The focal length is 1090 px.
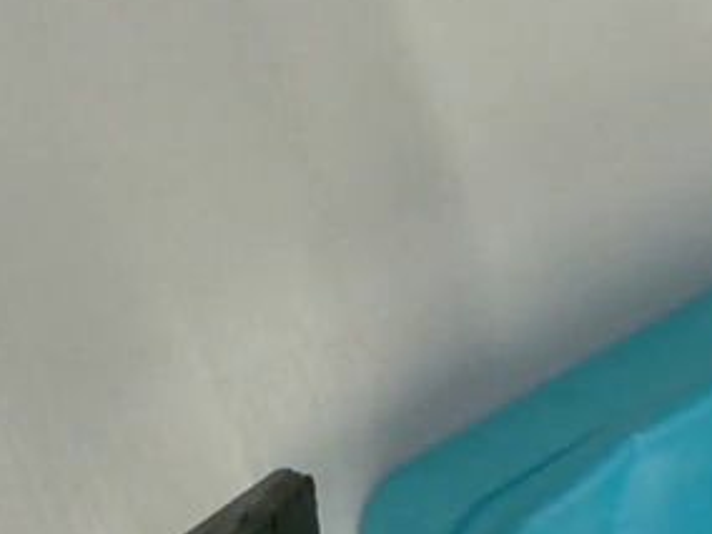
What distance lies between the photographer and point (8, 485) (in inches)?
10.11

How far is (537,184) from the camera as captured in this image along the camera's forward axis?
0.998 feet

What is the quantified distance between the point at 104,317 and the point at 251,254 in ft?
0.124

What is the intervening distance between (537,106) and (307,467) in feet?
0.388

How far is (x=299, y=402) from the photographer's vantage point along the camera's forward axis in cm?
28.0

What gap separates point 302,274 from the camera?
0.281m

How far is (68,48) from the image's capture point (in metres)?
0.264

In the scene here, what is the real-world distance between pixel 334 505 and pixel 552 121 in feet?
0.401

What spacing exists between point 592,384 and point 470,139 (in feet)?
0.245

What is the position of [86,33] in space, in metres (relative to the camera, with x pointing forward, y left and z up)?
(0.265, 0.060, 0.052)

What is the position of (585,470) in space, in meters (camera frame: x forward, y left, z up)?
(0.233, -0.051, -0.045)

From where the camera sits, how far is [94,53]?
0.266 metres

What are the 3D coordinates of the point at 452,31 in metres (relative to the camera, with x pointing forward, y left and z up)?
(0.296, -0.027, 0.063)

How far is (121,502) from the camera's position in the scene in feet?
0.870

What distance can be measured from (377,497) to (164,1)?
13.2 cm

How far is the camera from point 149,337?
0.880 ft

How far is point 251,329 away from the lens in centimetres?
27.7
